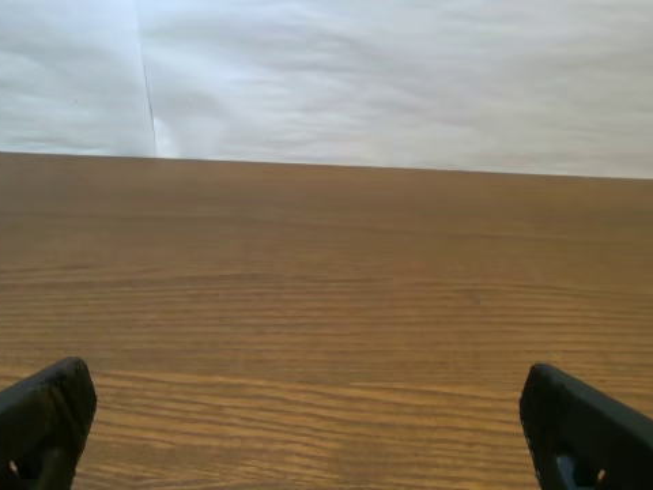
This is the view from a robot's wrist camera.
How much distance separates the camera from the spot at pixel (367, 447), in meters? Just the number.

0.270

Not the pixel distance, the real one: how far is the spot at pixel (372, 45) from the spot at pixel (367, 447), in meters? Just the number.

0.458

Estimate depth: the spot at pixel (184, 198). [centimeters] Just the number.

52.9

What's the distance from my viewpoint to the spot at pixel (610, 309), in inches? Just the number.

15.6

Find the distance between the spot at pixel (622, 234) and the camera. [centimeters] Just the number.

50.8

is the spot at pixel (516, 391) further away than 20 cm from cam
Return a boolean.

True

